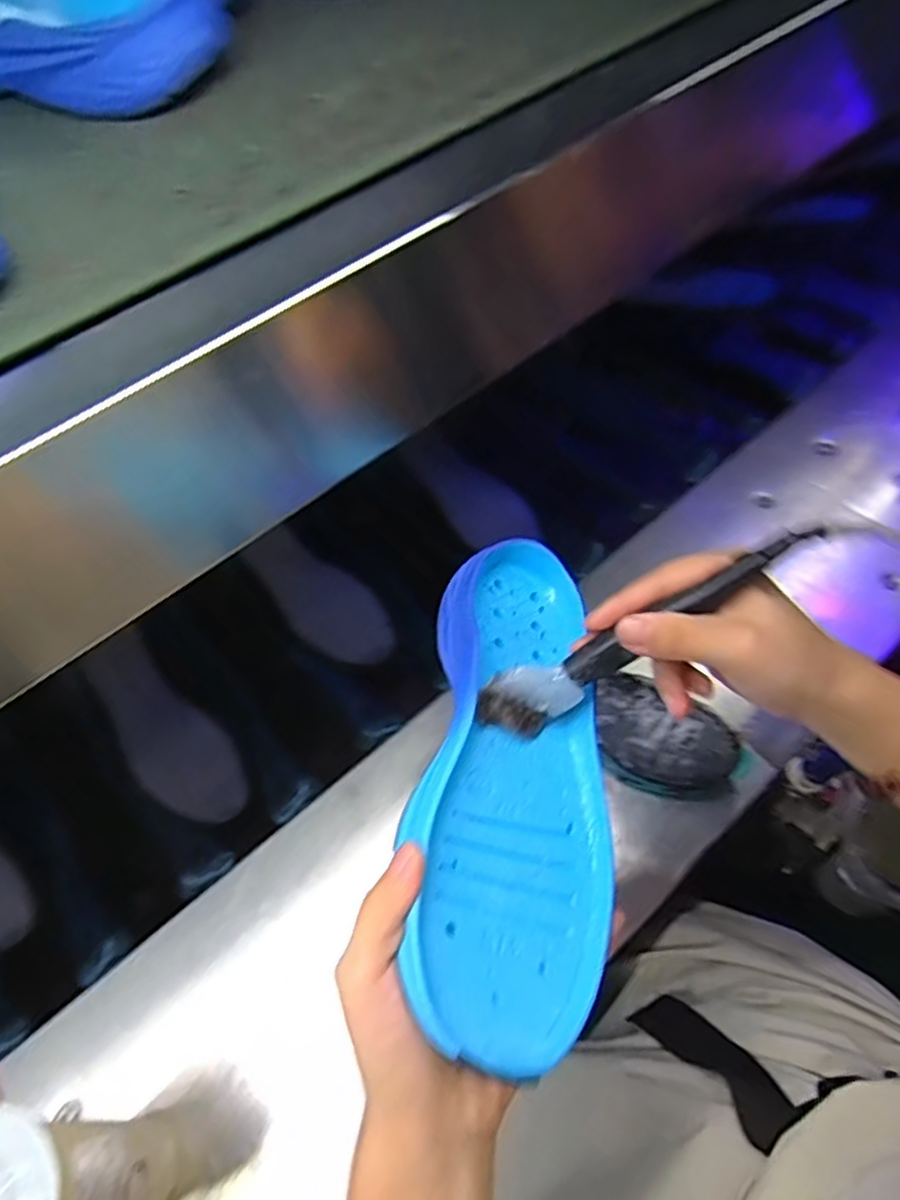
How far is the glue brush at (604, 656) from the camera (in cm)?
32.3
